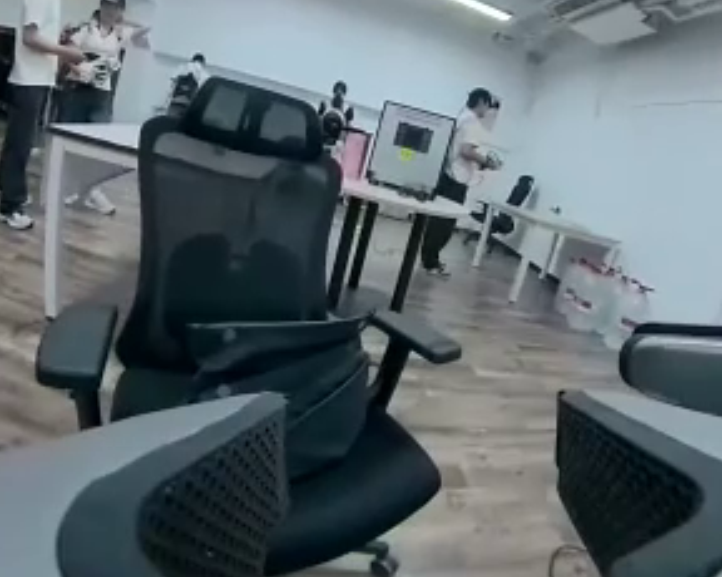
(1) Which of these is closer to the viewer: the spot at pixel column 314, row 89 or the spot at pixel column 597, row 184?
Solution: The spot at pixel column 597, row 184.
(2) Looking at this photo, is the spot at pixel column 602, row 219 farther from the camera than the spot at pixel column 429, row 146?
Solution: Yes.
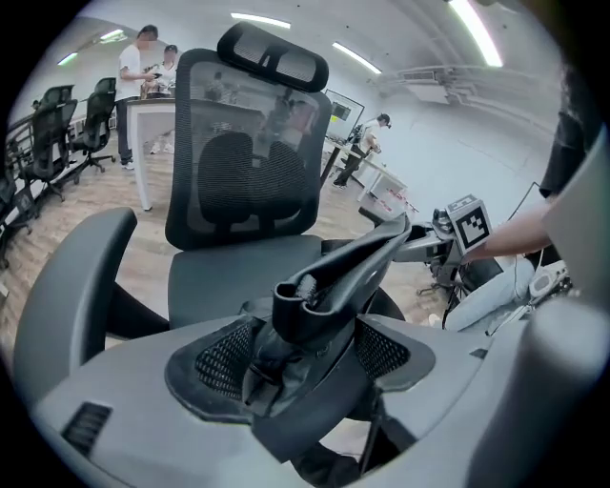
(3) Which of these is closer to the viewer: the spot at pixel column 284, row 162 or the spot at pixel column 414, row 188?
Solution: The spot at pixel column 284, row 162.
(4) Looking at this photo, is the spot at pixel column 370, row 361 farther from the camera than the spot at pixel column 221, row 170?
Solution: No.
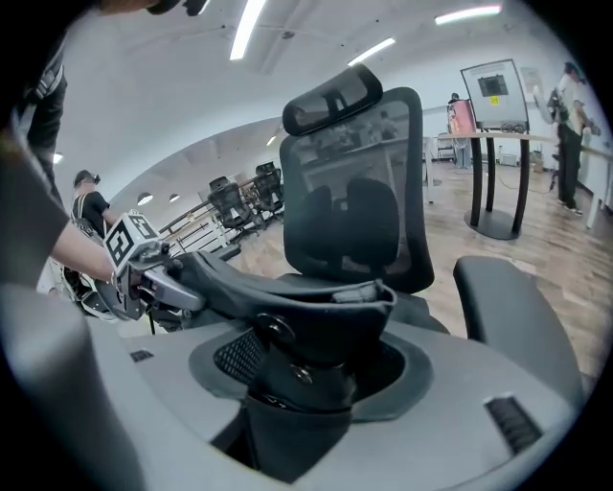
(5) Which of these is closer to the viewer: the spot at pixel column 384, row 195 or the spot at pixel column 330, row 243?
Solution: The spot at pixel column 384, row 195.
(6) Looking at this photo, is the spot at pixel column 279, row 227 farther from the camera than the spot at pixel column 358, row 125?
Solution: Yes.
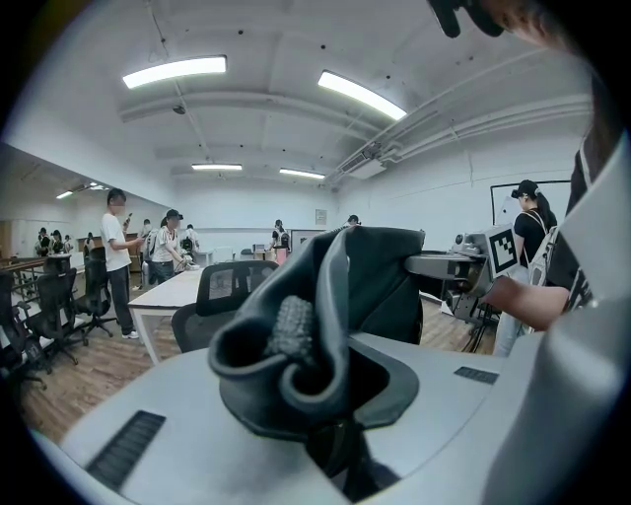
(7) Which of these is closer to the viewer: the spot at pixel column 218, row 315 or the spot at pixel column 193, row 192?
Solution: The spot at pixel column 218, row 315.
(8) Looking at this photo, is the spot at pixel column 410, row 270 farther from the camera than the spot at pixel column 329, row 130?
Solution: No.
